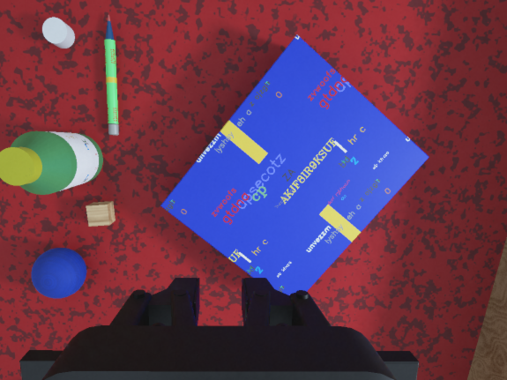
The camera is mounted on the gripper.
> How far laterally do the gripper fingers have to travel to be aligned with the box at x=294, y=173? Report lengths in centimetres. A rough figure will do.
right by 8 cm
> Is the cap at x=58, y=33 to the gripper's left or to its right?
left
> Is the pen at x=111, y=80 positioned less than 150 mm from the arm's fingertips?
nope
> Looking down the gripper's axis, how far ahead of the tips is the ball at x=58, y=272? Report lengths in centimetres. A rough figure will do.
about 21 cm
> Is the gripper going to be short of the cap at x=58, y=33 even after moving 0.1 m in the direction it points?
yep
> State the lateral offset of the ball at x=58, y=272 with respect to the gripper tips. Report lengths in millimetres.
left by 172 mm
